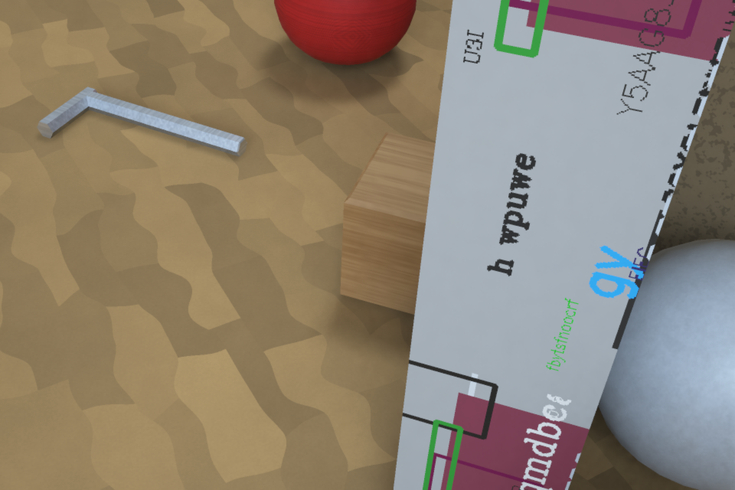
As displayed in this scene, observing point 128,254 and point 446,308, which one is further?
point 128,254

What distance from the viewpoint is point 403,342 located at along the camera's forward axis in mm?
275

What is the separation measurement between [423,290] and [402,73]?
10.22 inches

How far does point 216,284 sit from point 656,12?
202 mm

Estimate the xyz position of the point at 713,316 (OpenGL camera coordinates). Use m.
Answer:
(0.081, -0.017, -0.203)

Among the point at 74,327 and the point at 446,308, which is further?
the point at 74,327

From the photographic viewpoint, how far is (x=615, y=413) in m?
0.220

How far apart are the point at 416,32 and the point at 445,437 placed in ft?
0.957

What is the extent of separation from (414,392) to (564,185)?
63mm

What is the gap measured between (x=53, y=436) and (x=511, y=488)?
0.131 meters

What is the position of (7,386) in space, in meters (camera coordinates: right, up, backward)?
(-0.107, -0.042, -0.254)

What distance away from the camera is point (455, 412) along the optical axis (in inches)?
7.11

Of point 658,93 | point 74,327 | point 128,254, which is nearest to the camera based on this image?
point 658,93

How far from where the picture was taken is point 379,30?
1.238ft

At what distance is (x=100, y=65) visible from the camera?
397mm

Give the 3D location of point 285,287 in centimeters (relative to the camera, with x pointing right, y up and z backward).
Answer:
(-2.8, -1.4, -29.2)

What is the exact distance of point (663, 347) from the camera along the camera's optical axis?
0.677 ft

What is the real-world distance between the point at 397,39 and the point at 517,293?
10.14 inches

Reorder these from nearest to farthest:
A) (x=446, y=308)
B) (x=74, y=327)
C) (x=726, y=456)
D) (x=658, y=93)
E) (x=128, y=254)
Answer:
(x=658, y=93), (x=446, y=308), (x=726, y=456), (x=74, y=327), (x=128, y=254)

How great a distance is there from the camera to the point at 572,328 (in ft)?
0.512

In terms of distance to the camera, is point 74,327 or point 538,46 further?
point 74,327

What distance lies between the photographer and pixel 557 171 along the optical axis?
0.447ft

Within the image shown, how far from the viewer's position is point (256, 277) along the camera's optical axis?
29.5 centimetres
